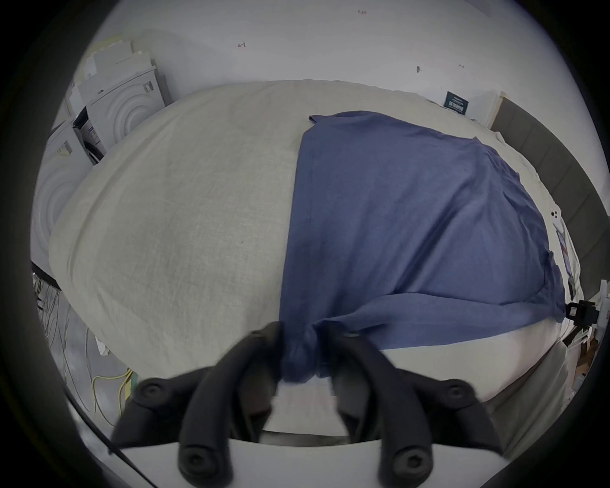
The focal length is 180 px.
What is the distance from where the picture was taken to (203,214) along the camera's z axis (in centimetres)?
18.1

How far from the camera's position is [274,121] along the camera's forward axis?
297 millimetres

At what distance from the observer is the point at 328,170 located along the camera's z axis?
228 millimetres

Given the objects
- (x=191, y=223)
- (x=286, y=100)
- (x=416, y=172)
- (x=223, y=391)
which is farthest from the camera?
(x=286, y=100)

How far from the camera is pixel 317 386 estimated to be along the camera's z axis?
0.350 ft

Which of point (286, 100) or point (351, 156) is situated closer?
point (351, 156)

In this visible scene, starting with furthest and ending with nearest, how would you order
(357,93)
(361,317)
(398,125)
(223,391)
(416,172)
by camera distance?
(357,93), (398,125), (416,172), (361,317), (223,391)

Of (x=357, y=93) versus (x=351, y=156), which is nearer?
(x=351, y=156)

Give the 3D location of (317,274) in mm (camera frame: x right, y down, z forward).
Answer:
(11, 28, 161)

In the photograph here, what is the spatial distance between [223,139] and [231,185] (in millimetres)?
144

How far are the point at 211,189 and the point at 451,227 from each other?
0.304 m

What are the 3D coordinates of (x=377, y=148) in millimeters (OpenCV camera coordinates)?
(118, -157, 252)

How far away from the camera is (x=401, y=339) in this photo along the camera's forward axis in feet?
0.453

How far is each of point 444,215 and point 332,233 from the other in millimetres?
159

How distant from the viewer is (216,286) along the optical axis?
0.143 metres

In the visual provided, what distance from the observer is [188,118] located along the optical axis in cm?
37.5

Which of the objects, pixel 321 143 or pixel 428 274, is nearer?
pixel 428 274

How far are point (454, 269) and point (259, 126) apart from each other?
1.260ft

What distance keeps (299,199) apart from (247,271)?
0.095 meters

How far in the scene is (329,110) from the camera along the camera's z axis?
328 mm

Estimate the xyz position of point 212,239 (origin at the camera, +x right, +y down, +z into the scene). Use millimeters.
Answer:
(-93, -5, 166)

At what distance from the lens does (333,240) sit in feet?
0.581

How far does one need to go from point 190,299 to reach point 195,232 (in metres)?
0.072
